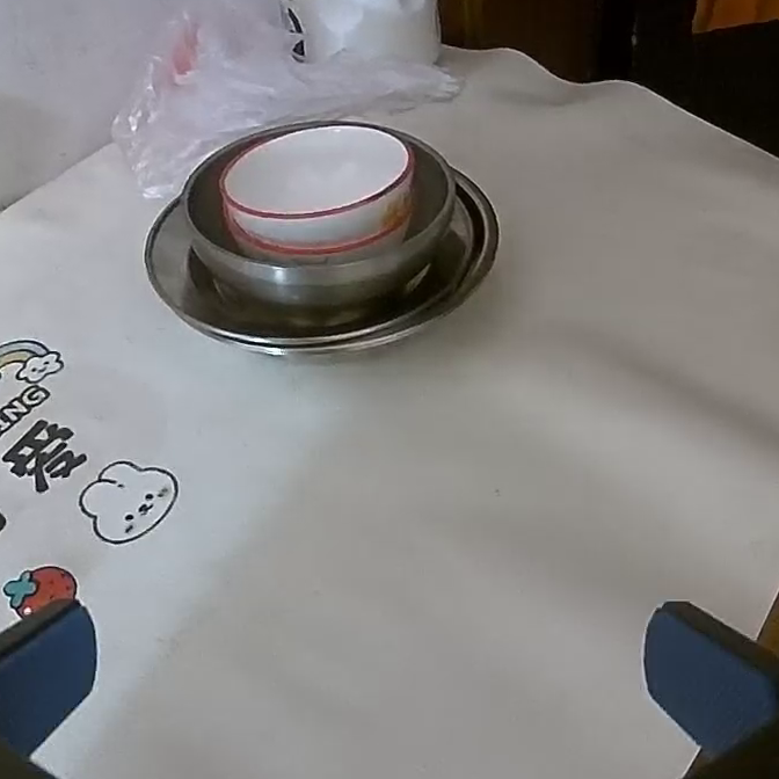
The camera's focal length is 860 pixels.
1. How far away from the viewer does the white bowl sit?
Estimated at 14.2 in.
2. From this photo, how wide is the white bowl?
Maybe 3.3 in.
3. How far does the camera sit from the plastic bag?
15.8 in, roughly.
